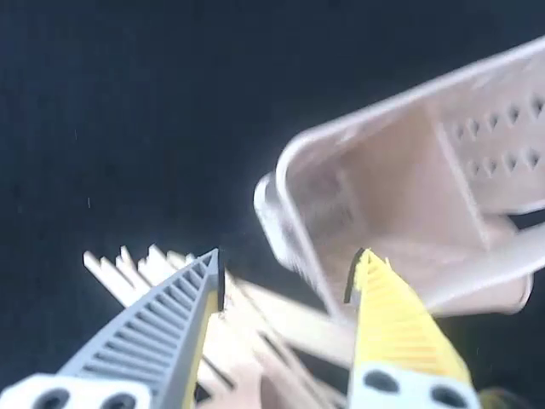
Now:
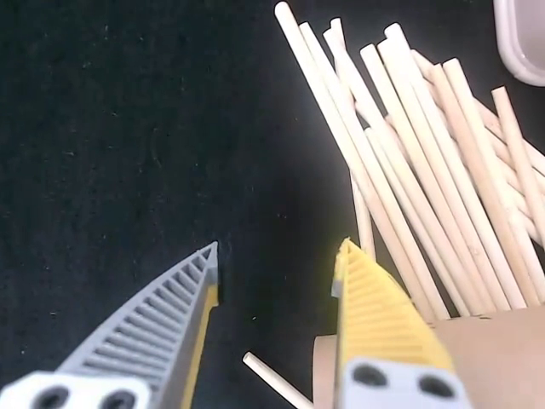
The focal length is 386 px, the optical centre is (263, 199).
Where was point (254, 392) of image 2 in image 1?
out of view
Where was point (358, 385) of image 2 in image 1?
on the gripper
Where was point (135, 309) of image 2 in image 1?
on the gripper
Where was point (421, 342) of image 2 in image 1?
on the gripper
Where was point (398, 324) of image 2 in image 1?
on the gripper
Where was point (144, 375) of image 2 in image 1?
on the gripper
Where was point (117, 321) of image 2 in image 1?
on the gripper
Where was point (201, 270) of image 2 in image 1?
on the gripper
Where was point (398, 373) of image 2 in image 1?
on the gripper
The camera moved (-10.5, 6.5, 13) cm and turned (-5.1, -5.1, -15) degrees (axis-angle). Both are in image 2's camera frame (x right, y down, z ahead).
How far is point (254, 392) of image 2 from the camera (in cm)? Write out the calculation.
Same point in image 1: out of view, so can't triangulate
Depth ≈ 17.0 cm
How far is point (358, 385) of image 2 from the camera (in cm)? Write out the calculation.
Same point in image 1: it moves with the camera, so can't triangulate
Depth ≈ 7.5 cm
